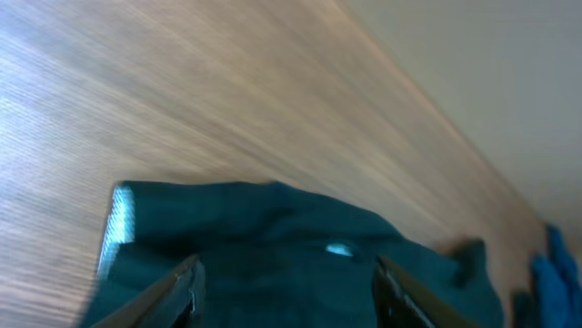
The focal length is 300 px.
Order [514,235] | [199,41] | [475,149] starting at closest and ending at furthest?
[199,41] → [475,149] → [514,235]

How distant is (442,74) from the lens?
40.2cm

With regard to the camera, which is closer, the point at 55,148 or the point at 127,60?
the point at 55,148

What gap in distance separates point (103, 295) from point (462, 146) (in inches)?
20.18

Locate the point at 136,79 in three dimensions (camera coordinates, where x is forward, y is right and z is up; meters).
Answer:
(0.212, -0.112, 0.062)

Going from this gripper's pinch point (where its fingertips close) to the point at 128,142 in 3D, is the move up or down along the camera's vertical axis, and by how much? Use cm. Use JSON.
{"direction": "up", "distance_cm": 4.9}

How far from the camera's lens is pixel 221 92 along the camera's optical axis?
24.9 cm

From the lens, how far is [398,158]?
377 mm

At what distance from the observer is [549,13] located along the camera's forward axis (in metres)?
0.29

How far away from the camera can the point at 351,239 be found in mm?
285

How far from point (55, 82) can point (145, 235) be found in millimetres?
112

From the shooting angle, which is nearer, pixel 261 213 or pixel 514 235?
pixel 261 213

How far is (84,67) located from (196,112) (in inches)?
3.07

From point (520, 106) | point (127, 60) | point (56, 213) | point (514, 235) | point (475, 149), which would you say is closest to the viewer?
point (56, 213)

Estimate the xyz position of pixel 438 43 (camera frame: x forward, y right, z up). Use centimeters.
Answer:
(36.1, 18.2, 15.0)

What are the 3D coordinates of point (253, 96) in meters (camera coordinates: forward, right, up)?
(0.267, -0.035, 0.062)

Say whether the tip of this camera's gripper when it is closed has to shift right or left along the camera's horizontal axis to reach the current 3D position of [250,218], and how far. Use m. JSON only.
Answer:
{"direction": "left", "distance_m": 0.031}

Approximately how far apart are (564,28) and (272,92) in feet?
1.01

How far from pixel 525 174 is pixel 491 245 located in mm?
160

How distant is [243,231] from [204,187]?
0.04 meters

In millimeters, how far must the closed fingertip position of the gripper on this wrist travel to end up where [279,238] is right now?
151

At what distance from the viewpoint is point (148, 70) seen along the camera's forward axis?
21.8cm

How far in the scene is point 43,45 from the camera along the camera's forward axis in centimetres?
18.4

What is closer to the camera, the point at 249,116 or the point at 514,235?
the point at 249,116

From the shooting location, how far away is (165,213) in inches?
7.70

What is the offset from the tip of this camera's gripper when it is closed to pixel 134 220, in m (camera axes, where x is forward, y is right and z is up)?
(0.093, -0.100, -0.002)

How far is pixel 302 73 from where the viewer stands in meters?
0.31
